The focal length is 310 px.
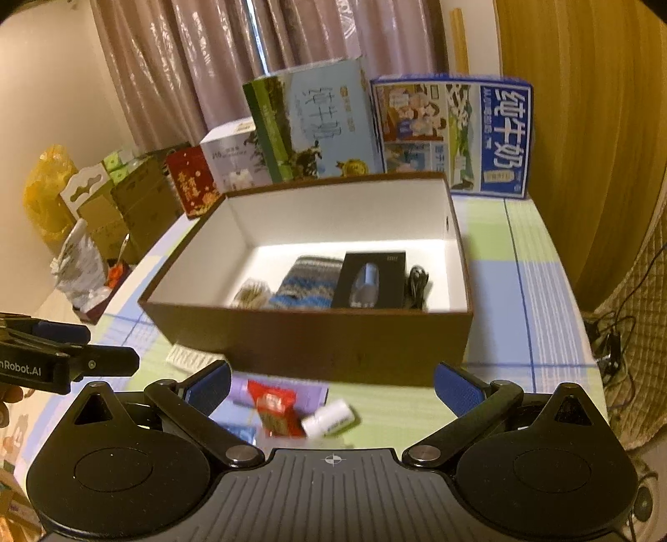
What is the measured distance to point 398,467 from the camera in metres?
0.05

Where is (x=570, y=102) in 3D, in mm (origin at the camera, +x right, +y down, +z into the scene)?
(475, -372, 402)

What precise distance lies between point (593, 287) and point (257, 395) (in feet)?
3.10

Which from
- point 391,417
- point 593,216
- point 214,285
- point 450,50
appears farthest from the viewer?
point 450,50

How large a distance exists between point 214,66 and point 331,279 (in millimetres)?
1447

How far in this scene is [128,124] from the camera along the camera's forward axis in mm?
1459

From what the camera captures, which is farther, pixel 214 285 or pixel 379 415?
pixel 214 285

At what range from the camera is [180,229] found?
2.162 ft

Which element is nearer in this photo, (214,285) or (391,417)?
(391,417)

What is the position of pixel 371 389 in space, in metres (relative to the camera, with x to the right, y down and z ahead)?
(0.040, 0.105, 0.311)

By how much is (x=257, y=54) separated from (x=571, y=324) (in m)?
1.51

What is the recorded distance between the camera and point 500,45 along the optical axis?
38.1 cm

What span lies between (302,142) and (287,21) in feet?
3.44

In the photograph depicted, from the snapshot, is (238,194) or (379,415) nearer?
(379,415)

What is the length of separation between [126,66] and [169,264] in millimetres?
1865

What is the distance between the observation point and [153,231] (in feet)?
4.01

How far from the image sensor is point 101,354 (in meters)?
0.14

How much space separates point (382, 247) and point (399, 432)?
28.2 cm

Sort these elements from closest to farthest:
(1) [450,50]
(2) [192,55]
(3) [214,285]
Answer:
(3) [214,285]
(1) [450,50]
(2) [192,55]

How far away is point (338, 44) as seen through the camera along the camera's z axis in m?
1.04

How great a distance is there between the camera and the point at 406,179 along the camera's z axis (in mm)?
393

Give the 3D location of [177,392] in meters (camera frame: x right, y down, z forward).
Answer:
(-0.048, 0.033, 0.085)

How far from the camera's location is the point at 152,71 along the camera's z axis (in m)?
1.22
